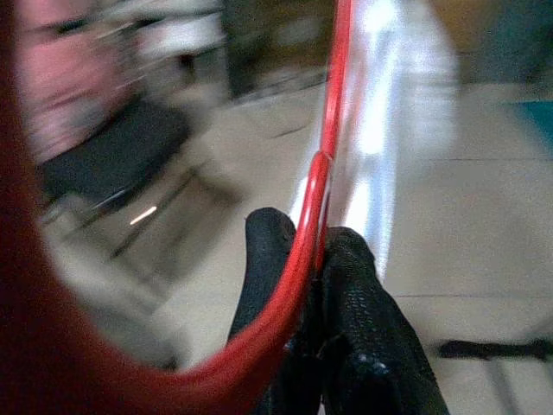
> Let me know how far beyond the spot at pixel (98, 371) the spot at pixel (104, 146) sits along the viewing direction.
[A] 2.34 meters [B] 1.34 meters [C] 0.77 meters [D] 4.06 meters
C
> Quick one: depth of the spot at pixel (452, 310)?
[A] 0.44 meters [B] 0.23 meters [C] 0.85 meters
C
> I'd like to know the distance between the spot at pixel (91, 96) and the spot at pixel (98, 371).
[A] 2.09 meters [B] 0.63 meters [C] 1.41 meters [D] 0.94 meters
D
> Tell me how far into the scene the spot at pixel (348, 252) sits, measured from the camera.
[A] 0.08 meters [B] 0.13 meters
A
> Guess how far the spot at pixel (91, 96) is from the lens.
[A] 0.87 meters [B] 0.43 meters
A
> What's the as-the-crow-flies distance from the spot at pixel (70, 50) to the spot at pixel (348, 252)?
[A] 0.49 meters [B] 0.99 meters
B
